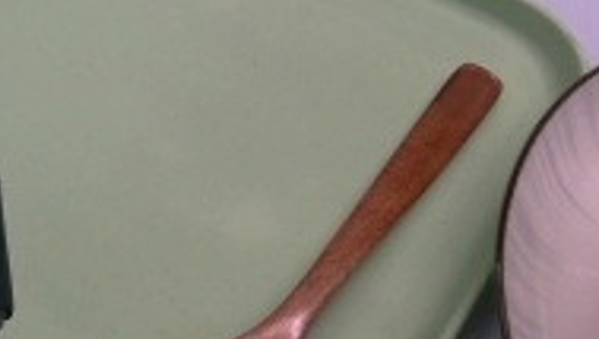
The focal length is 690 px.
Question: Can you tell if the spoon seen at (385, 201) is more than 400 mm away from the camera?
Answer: no

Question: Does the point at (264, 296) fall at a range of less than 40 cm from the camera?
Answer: yes

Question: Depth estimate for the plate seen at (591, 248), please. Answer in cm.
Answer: 18.9 cm

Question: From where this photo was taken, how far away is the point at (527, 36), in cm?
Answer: 23.4 cm

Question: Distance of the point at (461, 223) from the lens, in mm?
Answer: 198 mm

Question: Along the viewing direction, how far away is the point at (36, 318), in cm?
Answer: 17.8 cm

